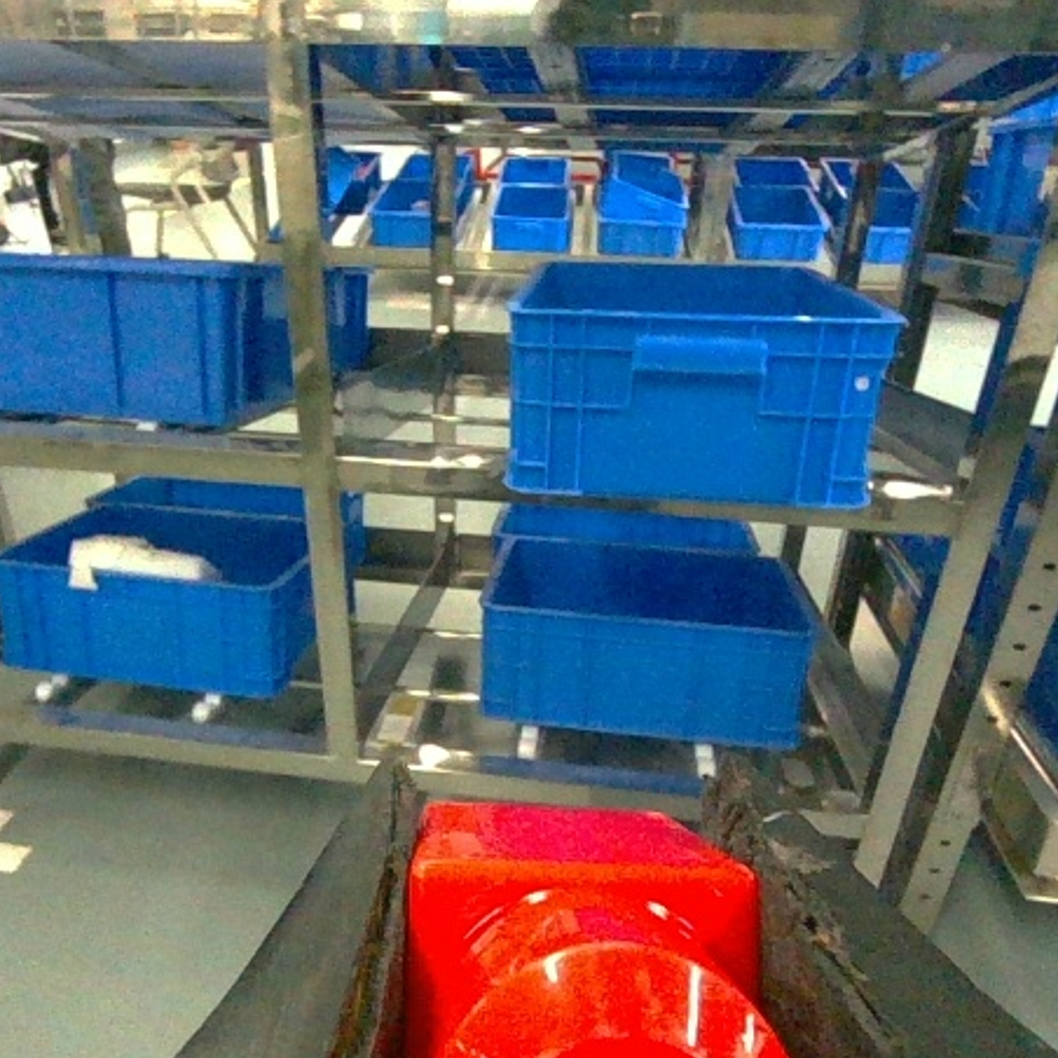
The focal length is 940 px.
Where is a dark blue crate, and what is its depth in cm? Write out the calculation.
Position in the image: (689, 382)
Edges: (512, 372), (879, 390)
Apparent size = sqrt((879 - 512)^2 + (390 - 372)^2) = 367 px
Real size ≈ 30.7 cm
Depth = focal length * real size / apparent size = 940 * 30.7 / 367 = 78.6 cm
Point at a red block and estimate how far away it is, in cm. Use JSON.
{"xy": [581, 939], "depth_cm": 7.2}
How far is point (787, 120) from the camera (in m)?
1.14
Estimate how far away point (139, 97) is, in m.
1.13
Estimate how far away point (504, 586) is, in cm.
133.5
